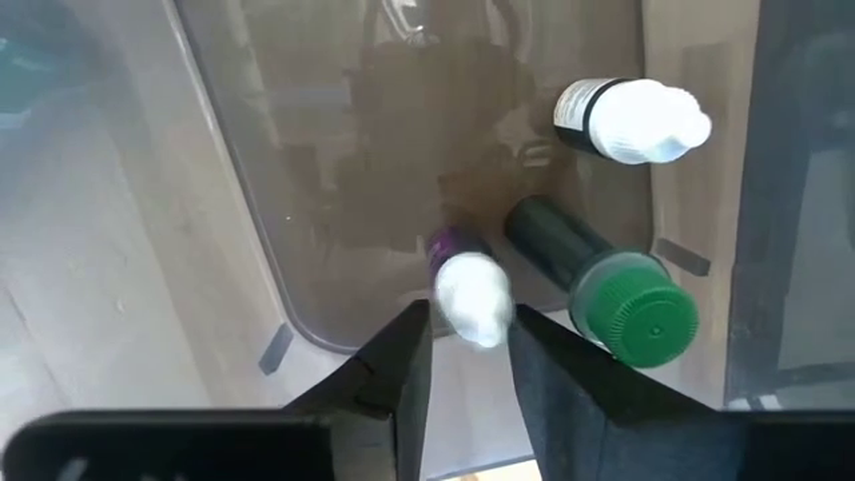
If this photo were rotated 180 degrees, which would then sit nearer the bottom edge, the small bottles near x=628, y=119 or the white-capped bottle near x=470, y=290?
The small bottles.
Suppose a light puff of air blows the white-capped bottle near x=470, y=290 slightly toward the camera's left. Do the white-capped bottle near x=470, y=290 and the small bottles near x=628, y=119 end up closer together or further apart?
Further apart.
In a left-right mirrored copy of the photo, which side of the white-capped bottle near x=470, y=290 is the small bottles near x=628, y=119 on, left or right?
Left.
